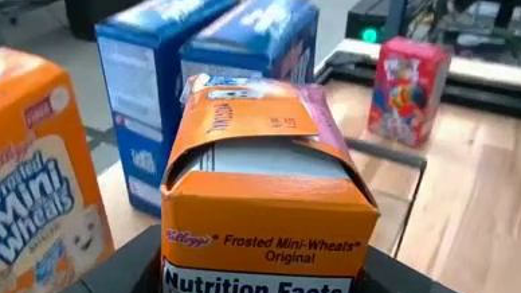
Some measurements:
<question>one word, left or right: which side of the blue box near (143,34) is the red box near (411,61) on in the picture?</question>
<answer>right</answer>
<question>Is the width of the red box near (411,61) under 6 cm? (yes/no)</question>
<answer>no</answer>
<question>From the camera's viewpoint, does the blue box near (143,34) sit closer or farther than the red box near (411,61)?</question>
<answer>closer</answer>
